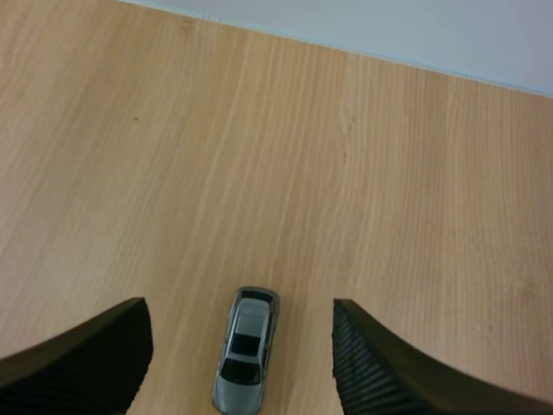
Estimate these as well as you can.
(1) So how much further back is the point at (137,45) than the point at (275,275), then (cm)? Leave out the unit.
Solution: 5.6
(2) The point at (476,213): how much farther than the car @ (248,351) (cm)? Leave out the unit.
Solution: 6.2
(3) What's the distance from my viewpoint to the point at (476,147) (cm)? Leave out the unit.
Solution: 26.5
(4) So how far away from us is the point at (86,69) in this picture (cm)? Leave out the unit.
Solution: 26.5
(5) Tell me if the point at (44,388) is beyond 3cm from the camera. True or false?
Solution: true
